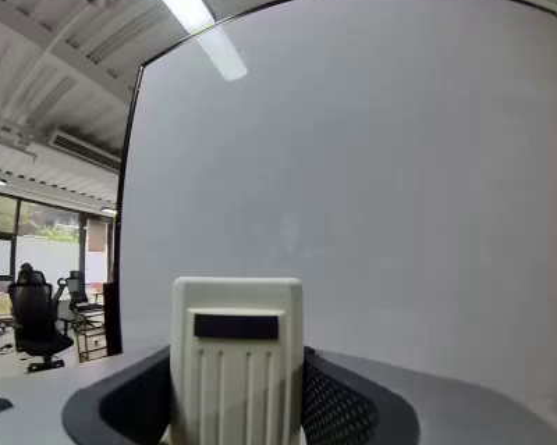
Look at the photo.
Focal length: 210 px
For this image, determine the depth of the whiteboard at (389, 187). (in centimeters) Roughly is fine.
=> 26 centimeters.
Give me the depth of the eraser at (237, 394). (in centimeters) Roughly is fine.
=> 6 centimeters.
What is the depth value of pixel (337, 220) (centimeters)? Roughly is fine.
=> 27 centimeters.
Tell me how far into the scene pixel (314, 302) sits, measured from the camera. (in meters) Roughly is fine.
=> 0.25 meters.
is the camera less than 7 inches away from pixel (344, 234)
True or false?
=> False.
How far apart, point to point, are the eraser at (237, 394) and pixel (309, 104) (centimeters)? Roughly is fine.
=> 35 centimeters.
